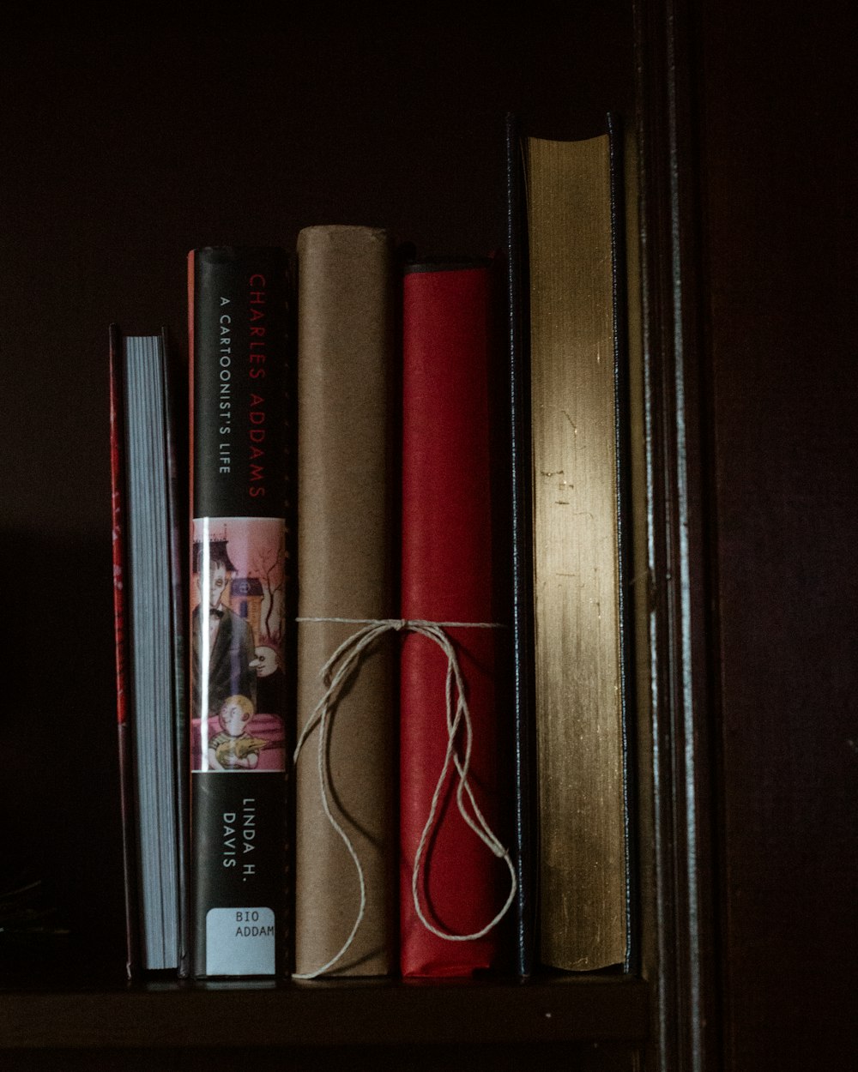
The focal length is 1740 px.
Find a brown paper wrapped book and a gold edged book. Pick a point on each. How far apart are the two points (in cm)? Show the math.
Brown paper wrapped book: at (348, 596), depth ≈ 57.2 cm
Gold edged book: at (580, 551), depth ≈ 56.9 cm
Difference in the image plane ≈ 7.8 cm
Depth difference = 57.2 − 56.9 = 0.3 cm
Straight-line distance = √(difference in the image plane² + depth difference²) = √(7.8² + 0.3²) = 7.8 cm
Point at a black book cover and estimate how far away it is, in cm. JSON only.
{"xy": [519, 545], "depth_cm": 57.0}
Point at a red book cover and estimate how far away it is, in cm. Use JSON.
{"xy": [449, 599], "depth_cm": 57.5}
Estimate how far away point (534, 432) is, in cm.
57.7
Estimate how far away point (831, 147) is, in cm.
53.7
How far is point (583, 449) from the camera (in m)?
0.573
